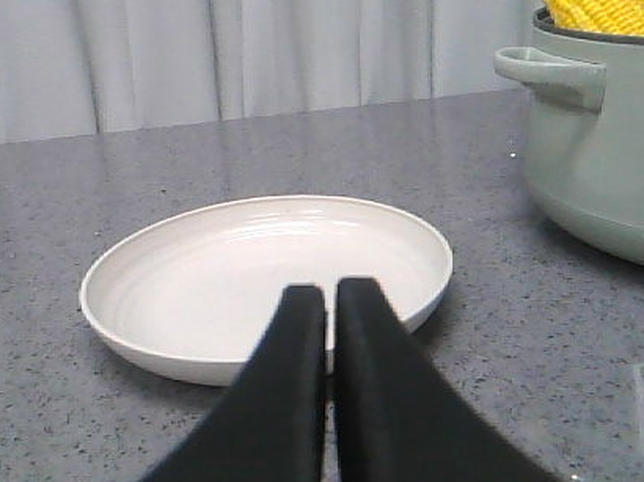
pos of the side handle relative to cam, x forward, y left, z up, in cm (40.6, -12.1, 2.9)
